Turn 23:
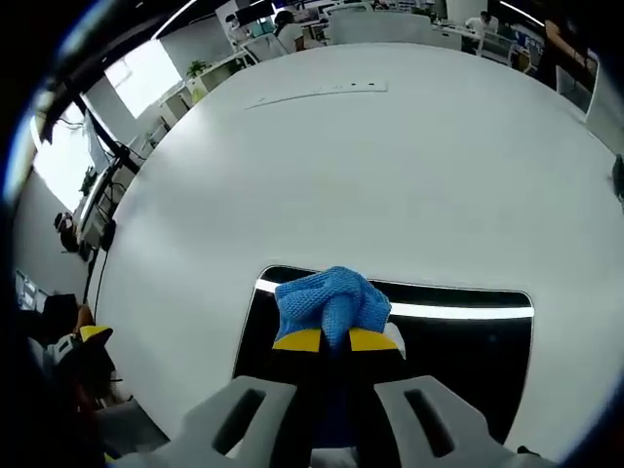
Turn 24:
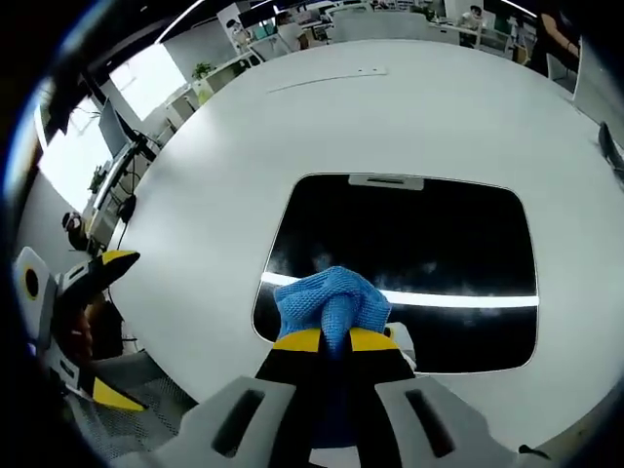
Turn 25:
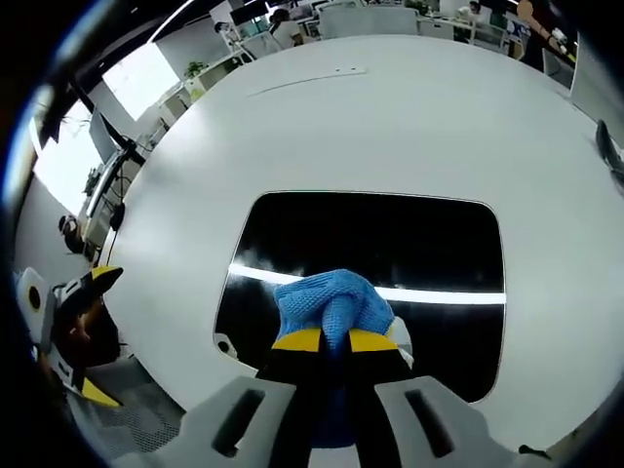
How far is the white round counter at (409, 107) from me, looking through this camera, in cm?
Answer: Approximately 22.8 cm
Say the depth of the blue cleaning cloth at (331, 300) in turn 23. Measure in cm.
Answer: Approximately 10.5 cm
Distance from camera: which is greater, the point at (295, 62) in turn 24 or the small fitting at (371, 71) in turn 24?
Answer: The point at (295, 62) in turn 24
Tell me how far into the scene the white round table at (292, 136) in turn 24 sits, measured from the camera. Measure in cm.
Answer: Approximately 26.8 cm
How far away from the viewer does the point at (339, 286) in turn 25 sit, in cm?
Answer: Approximately 10.8 cm
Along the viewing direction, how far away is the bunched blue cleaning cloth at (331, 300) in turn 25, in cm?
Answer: Approximately 10.6 cm
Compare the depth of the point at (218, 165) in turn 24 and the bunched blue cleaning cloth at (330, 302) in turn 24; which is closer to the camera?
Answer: The bunched blue cleaning cloth at (330, 302) in turn 24
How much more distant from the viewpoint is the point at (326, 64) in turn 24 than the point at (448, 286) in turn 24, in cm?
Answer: Approximately 31.8 cm
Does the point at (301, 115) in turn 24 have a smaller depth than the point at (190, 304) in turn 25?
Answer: No
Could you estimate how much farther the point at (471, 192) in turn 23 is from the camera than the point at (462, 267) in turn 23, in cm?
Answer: Approximately 2.7 cm
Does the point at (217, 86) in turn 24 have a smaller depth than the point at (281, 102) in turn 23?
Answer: No
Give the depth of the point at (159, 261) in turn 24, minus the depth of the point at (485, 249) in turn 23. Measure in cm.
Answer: 9.7 cm
